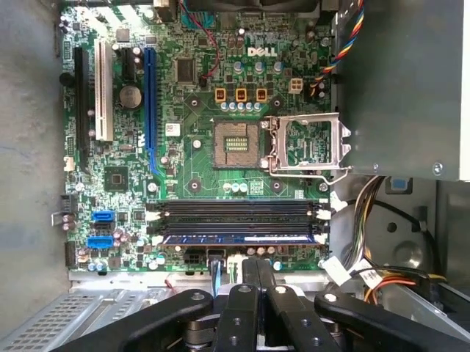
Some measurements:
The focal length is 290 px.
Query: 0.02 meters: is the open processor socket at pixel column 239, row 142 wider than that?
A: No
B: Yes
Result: B
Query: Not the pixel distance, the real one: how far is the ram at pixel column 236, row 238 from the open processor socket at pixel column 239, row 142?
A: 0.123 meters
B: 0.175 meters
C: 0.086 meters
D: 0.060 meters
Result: C
